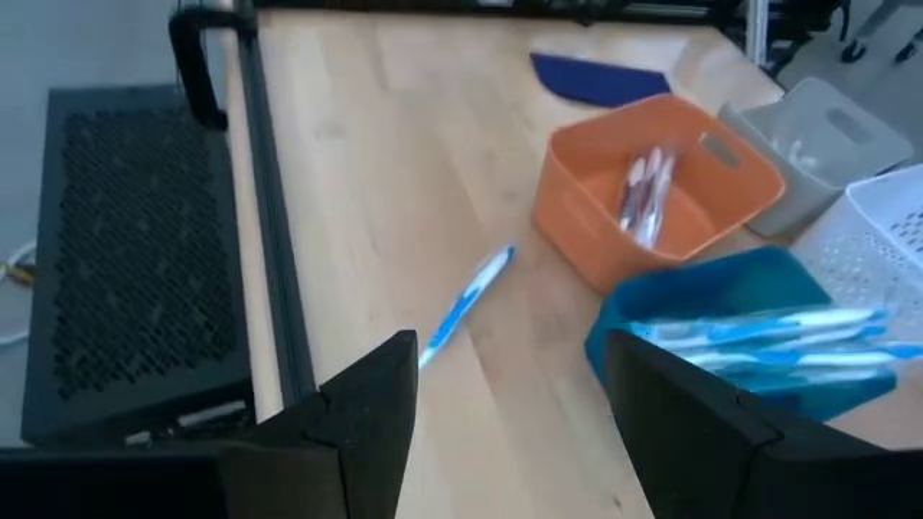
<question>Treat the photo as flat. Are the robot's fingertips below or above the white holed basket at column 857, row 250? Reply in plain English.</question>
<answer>The robot's fingertips appear below the white holed basket at column 857, row 250 in the photo.</answer>
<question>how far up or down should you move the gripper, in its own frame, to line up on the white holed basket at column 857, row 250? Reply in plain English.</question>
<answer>For the arm to point straight at the white holed basket at column 857, row 250, its up/down shift in gripper coordinates is 6.6 centimeters down.</answer>
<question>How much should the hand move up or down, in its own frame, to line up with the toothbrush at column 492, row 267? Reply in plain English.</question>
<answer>The up/down offset of the toothbrush at column 492, row 267 from the tool axis, in gripper coordinates, is 7.6 centimeters down.</answer>
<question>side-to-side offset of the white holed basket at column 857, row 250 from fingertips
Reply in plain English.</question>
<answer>The left/right gap between the gripper fingers and the white holed basket at column 857, row 250 measures 31.9 centimeters right.</answer>
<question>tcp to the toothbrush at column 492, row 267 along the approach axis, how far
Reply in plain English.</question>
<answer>For the fingertips to be even with the toothbrush at column 492, row 267, the arm must advance 26.0 centimeters.</answer>
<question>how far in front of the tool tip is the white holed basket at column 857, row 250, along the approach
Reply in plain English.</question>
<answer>Ignoring sideways offset, the white holed basket at column 857, row 250 is ahead of the fingertips along the gripper's pointing direction by 27.5 centimeters.</answer>
